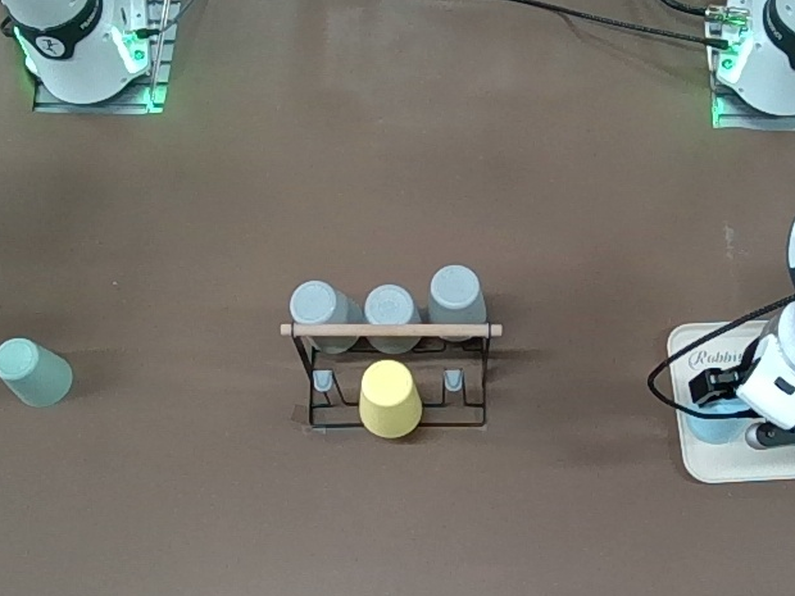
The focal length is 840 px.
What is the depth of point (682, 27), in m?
1.31
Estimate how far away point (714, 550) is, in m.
1.05
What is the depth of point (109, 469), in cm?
108.6
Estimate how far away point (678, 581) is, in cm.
104.0
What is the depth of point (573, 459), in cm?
109.2
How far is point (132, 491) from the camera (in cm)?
107.9
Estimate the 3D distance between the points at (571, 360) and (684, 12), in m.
0.62
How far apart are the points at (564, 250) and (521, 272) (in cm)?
7.3
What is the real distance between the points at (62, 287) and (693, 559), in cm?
92.6
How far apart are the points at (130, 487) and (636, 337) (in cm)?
70.3
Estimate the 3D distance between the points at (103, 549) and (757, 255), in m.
0.97
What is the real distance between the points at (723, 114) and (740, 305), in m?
0.32
